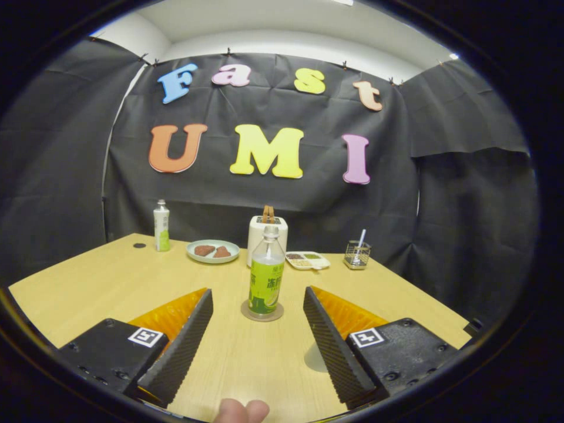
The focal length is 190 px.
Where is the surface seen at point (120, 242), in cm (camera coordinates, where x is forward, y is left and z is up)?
(56.5, 67.4, -14.7)

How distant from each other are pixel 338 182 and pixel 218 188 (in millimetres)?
557

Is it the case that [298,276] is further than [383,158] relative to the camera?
No

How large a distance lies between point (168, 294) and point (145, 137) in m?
0.85

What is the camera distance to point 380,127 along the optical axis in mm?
879

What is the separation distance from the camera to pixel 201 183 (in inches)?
31.01

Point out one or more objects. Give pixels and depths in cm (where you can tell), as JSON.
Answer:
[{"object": "wooden table", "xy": [114, 288], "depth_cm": 26.4}, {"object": "wire holder", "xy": [356, 254]}, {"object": "white toaster", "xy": [256, 236], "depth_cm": 55.1}, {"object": "small divided tray", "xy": [306, 259], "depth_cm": 66.4}, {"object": "round coaster", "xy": [248, 314], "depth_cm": 31.4}, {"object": "clear bottle", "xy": [266, 276]}]

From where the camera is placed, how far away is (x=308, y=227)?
87.5cm

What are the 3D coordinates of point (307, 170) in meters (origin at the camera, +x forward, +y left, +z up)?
(0.862, -0.122, 0.221)

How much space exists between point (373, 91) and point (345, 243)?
1.11 meters

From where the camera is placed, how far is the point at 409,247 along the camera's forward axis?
0.93 m

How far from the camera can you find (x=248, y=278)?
494mm

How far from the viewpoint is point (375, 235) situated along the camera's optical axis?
36.43 inches

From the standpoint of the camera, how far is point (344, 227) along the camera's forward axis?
35.46 inches

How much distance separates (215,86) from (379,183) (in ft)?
3.51

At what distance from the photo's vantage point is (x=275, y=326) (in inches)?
11.34

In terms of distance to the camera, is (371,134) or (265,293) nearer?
(265,293)

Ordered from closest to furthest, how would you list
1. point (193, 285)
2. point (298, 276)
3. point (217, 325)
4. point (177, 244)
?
point (217, 325) < point (193, 285) < point (298, 276) < point (177, 244)
